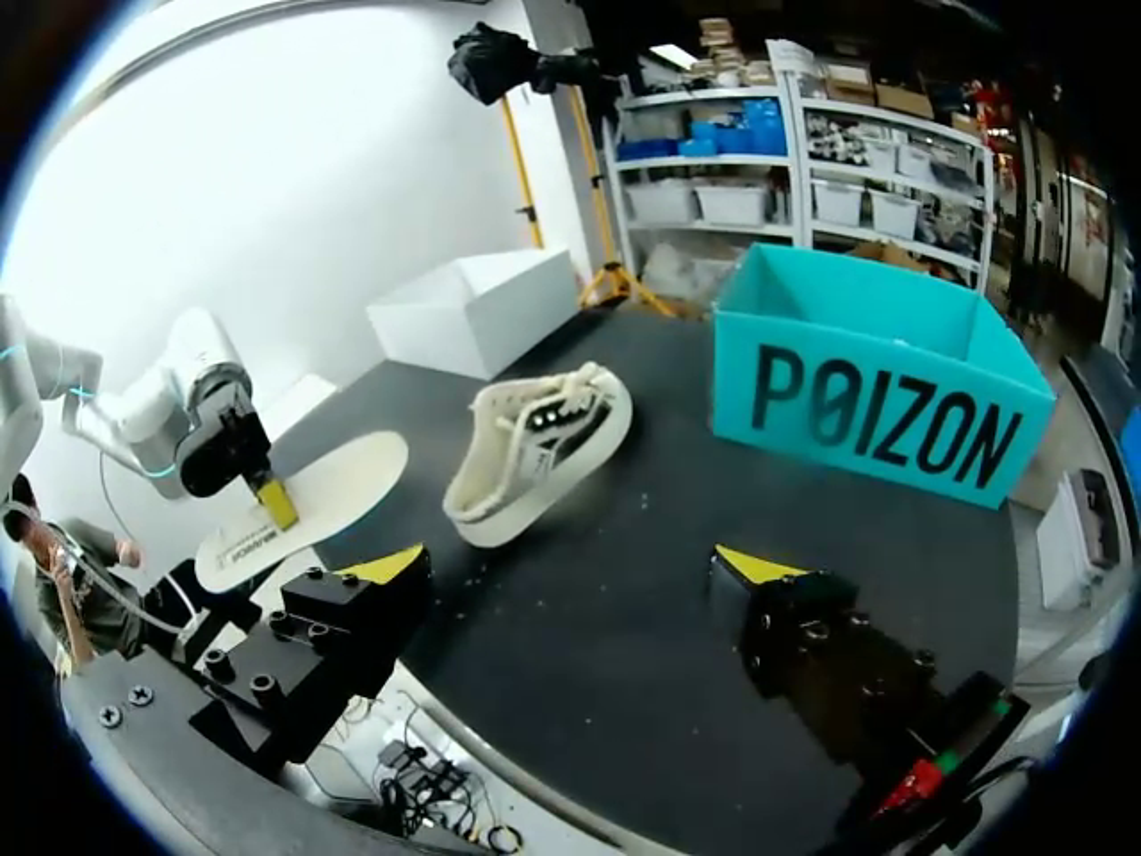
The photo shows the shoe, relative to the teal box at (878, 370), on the left.
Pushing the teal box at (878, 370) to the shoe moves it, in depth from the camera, farther
